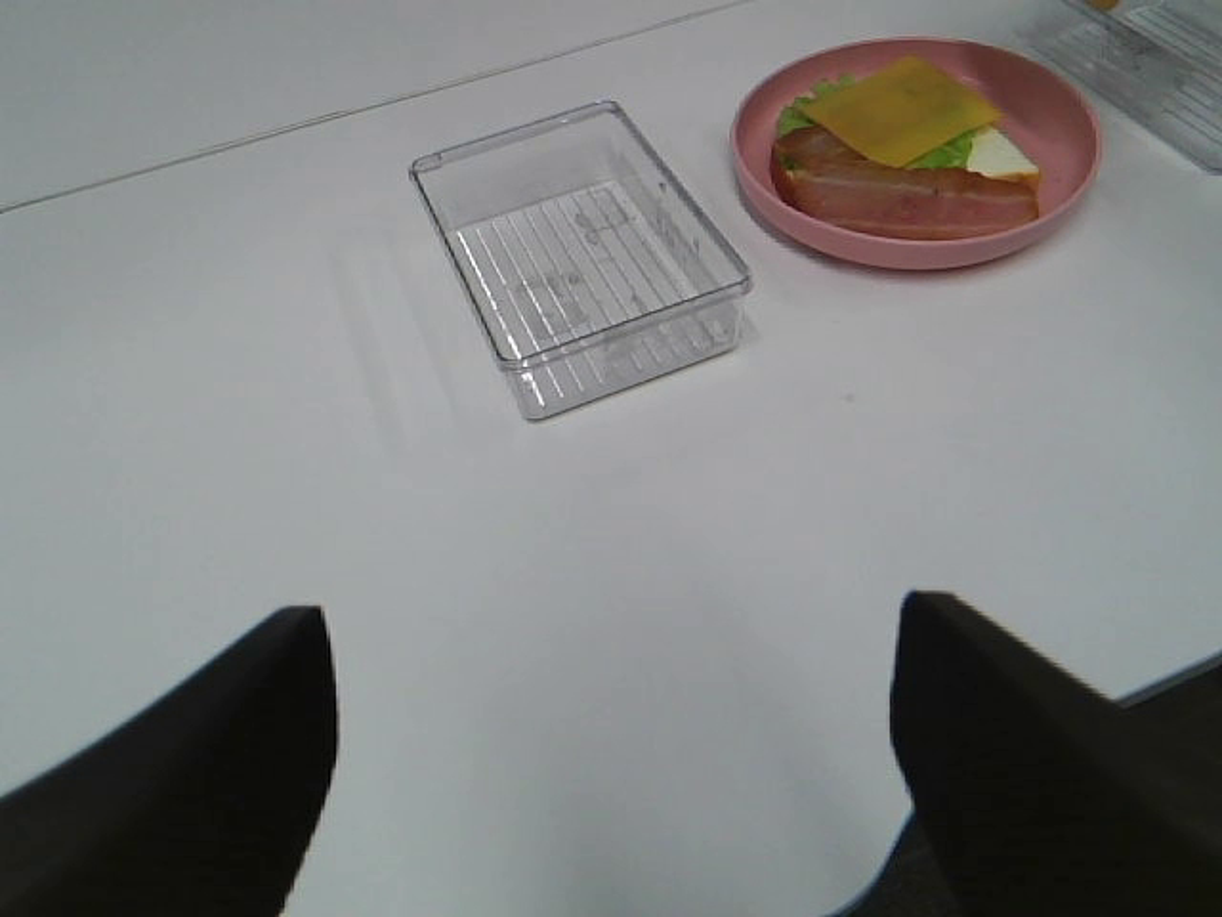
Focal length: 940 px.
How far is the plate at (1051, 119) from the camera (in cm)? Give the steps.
Real span ≈ 20.3 cm
Edges: (734, 153), (1100, 153)
Span in pixels = 1100 - 734 = 366 px
Distance from the camera = focal length × real span / span in pixels = 940 × 20.3 / 366 = 52.1 cm
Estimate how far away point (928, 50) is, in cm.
61.8
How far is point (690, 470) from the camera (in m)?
0.448
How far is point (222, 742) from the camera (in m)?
0.089
